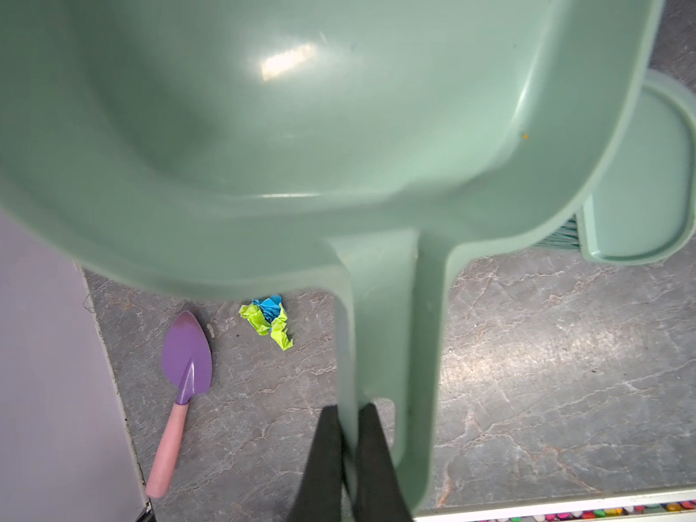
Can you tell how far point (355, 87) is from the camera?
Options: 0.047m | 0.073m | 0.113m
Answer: 0.073m
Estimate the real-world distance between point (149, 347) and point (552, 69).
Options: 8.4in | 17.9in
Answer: 17.9in
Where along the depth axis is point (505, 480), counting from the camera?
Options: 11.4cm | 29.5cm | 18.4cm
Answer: 29.5cm
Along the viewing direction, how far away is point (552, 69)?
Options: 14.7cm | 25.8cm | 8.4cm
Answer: 8.4cm
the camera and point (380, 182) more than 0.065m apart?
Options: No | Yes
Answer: Yes
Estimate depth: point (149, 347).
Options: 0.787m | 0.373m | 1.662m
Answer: 0.373m
